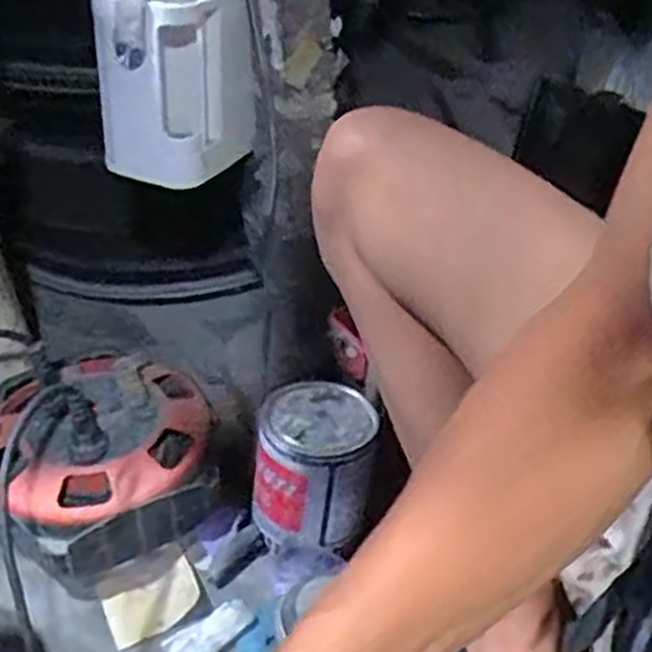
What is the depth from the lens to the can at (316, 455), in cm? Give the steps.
Opposite edges: (316, 380), (316, 551)
Physical size across the line of sight ≈ 15.5 cm
Size in the image = 551 - 380 = 171 px
Focal length ≈ 840 px
Depth = focal length × physical size / size in the image = 840 × 15.5 / 171 = 76.1 cm
